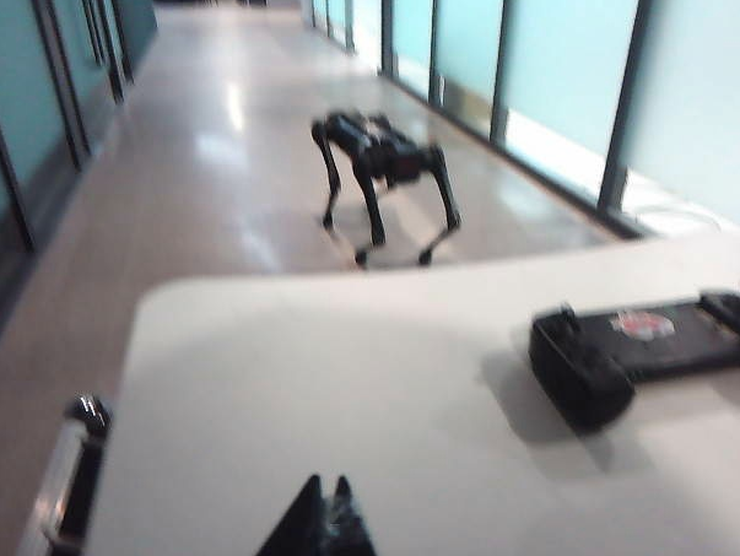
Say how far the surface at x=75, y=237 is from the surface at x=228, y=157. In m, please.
1.07
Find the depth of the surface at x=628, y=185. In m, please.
2.31
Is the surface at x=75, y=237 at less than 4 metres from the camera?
yes
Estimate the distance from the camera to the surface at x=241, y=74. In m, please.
5.05
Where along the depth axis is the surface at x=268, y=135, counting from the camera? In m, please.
3.47
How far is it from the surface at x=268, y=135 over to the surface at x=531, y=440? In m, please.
3.31
